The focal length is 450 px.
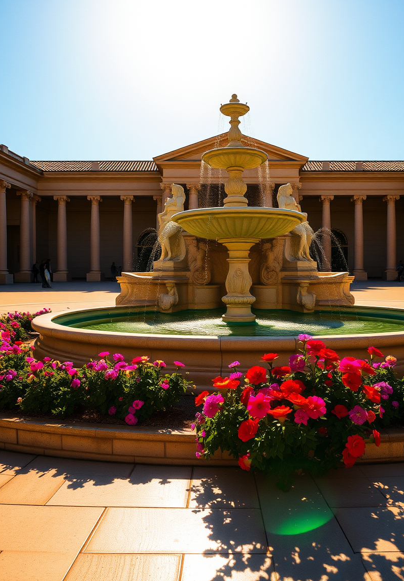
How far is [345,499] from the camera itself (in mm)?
3648

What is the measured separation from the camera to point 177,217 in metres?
8.32

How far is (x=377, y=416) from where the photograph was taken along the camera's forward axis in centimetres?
431

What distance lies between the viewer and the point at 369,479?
4.02 metres

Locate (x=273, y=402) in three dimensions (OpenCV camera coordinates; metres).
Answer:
(0.62, 0.94, 3.93)

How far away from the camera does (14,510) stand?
11.9ft

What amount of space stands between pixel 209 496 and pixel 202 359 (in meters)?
2.08

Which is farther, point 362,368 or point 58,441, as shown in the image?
point 58,441

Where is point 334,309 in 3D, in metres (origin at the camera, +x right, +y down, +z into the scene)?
(3.10, 0.41, 10.51)

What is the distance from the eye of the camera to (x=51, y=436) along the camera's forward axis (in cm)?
468

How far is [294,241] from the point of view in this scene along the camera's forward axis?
1092cm

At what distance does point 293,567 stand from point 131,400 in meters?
2.29

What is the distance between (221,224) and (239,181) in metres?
1.93

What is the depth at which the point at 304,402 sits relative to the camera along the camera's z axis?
11.2 feet

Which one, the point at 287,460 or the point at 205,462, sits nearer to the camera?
the point at 287,460

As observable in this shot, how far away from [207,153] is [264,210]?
86.7 inches

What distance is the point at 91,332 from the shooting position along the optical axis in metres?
6.31

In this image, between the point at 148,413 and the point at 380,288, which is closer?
the point at 148,413

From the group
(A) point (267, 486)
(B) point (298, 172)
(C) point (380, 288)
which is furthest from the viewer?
(B) point (298, 172)

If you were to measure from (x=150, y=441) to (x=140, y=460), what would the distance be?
0.22 metres

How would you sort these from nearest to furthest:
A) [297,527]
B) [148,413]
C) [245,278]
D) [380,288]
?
1. [297,527]
2. [148,413]
3. [245,278]
4. [380,288]

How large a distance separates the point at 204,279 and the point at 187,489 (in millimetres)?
7526

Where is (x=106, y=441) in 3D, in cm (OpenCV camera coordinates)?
(-91, 143, 452)
